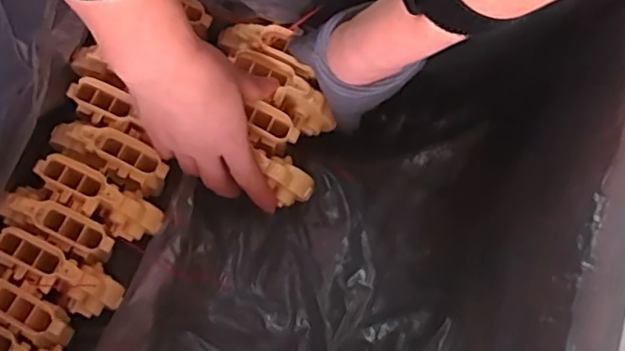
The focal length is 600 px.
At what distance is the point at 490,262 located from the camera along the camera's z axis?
38.8 centimetres

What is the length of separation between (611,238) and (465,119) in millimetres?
206

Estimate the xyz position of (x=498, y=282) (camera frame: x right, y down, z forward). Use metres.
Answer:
(0.107, 0.062, 0.365)

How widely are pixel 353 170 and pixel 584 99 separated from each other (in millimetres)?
211

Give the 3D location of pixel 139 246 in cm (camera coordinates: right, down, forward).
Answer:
(-14.1, 5.8, 47.2)

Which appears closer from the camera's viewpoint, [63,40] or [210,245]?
[63,40]

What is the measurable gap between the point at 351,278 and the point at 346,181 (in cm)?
8.4

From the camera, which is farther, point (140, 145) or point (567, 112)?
point (140, 145)

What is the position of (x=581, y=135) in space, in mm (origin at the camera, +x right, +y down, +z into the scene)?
(144, -22, 341)

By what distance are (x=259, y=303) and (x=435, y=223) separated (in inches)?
6.12

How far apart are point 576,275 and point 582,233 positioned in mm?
21

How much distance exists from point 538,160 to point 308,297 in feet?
0.690

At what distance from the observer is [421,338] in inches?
17.20

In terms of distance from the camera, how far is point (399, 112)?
1.692ft

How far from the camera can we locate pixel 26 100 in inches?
15.87

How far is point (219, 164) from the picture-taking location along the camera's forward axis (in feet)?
1.444

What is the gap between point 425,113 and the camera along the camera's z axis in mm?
504

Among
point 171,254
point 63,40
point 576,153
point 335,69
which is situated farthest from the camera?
point 171,254

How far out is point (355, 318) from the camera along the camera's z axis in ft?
1.572

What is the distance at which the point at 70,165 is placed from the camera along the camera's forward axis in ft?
1.480

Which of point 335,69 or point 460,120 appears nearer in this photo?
point 335,69

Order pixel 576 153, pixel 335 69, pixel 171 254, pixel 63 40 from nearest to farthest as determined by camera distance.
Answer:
pixel 576 153 → pixel 335 69 → pixel 63 40 → pixel 171 254

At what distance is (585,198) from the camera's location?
0.304 meters
